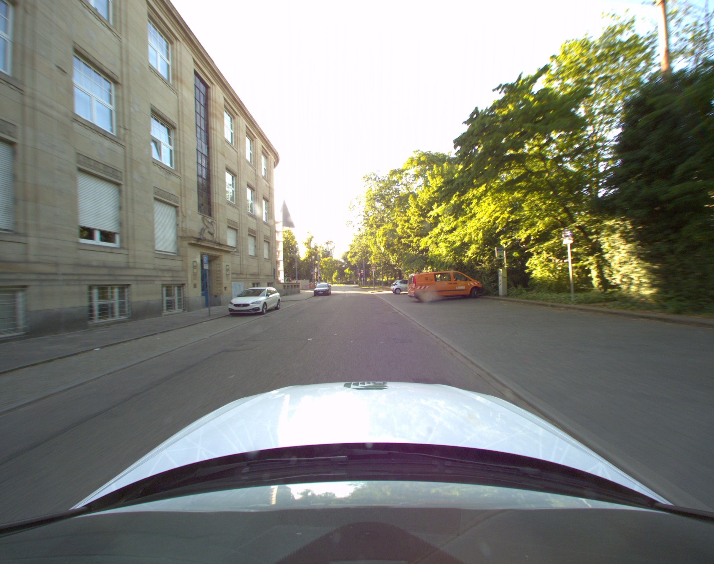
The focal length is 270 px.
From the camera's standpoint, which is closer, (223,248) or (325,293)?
(223,248)

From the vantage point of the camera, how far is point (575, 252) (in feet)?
43.2

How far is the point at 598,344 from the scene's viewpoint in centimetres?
538

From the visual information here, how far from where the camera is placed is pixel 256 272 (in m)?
24.2

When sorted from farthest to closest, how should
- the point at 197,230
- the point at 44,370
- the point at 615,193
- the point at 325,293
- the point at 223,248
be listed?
the point at 325,293
the point at 223,248
the point at 197,230
the point at 615,193
the point at 44,370

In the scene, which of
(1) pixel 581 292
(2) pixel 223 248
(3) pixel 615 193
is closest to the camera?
(3) pixel 615 193

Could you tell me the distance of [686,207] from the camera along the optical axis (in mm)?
7383

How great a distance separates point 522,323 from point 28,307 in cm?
1473

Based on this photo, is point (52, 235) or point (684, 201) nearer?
point (684, 201)

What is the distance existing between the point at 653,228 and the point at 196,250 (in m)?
19.7

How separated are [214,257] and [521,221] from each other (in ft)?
60.0

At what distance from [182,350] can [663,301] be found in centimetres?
1354

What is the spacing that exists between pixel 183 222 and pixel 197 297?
164 inches

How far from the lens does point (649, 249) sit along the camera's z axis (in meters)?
8.08

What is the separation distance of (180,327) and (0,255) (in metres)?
4.87

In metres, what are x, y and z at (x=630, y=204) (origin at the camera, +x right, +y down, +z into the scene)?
(7.92, -2.21, 7.86)

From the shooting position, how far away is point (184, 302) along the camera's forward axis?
1449 centimetres

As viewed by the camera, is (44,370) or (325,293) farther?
(325,293)

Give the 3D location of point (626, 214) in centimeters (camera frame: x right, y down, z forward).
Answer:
(804, -196, 812)

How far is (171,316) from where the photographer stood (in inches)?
512

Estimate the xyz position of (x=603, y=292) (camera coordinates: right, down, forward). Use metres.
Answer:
(10.11, 0.50, 11.18)

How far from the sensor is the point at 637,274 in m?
8.76

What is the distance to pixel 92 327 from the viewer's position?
956 cm
